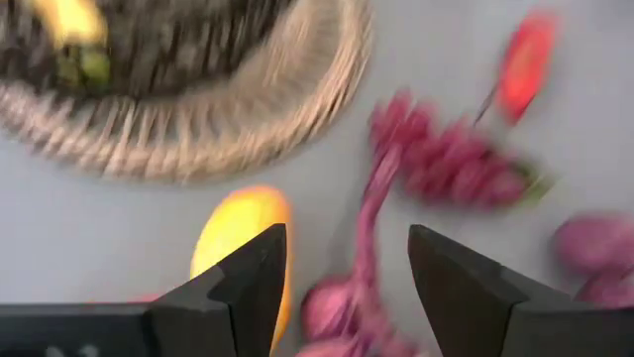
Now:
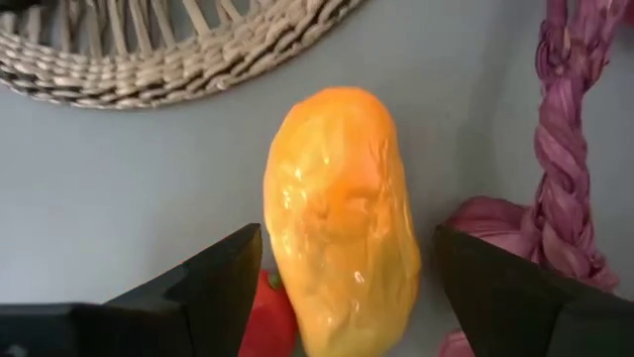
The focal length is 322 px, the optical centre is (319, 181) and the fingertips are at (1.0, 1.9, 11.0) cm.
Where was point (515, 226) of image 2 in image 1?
[342, 286]
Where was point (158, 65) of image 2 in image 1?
[148, 151]
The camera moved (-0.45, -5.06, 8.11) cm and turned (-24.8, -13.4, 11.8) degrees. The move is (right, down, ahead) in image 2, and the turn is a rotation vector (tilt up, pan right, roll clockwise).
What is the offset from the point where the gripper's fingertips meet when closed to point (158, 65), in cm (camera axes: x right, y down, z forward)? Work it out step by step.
In image 1: (148, 151)
Lens distortion: small
Without the rotation = (148, 151) rotated by (24.8, 13.4, -11.8) degrees = (205, 37)
Shift in x = 205 - 158 = 47 px
Pixels from centre = 205 - 319 = -114 px
Depth = (focal length × move right - pixels from centre × move ahead) / shift = (322 × (-0.45) - (-114) × 8.11) / 47 = (-144.9 - (-924.54)) / 47 = 779.64 / 47 = 16.6 cm
Right of the camera = (x - centre x) × depth / focal length = (158 - 319) × 16.6 / 322 = -8.3 cm
Down from the camera = (y - centre y) × depth / focal length = (65 - 181) × 16.6 / 322 = -6.0 cm
Offset = (right, down, depth) - fingertips = (-8.3, -6.0, 16.6) - (1.0, 1.9, 11.0) = (-9.3, -7.9, 5.6) cm
Between the fingers? no
